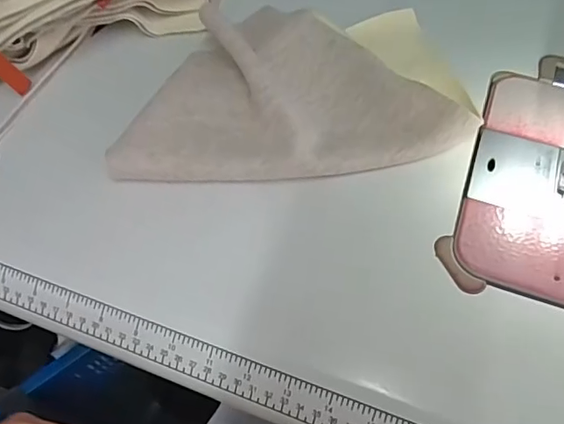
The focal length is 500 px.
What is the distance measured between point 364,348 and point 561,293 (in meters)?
0.127

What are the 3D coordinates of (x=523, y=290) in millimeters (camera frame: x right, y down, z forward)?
(149, 48, 304)

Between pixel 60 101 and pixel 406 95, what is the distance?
26.9 cm

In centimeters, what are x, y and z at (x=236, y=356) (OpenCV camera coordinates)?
(-2.7, 8.7, 29.6)

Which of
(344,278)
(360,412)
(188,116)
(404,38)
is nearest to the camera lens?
(360,412)

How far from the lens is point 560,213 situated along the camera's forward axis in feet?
1.076

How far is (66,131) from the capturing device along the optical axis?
1.293 ft

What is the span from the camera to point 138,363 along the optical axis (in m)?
0.313

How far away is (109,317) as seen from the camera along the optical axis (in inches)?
12.29

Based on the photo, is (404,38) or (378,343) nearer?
(378,343)

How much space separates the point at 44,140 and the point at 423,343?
313 millimetres

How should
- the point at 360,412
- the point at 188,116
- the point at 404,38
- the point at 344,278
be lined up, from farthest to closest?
the point at 404,38 > the point at 188,116 > the point at 344,278 > the point at 360,412

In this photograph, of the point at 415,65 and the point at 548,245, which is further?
the point at 415,65

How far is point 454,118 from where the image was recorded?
1.114 feet

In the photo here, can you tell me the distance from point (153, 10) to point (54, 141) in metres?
0.134

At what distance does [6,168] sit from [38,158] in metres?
0.023

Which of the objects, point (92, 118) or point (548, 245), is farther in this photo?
point (92, 118)

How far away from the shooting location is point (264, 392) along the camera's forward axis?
29.2 cm

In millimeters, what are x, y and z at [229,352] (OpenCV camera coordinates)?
(-31, 84, 296)

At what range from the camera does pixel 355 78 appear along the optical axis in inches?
14.72

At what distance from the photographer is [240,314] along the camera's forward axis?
302mm

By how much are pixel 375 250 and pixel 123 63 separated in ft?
0.873

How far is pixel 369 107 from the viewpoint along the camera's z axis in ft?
1.198
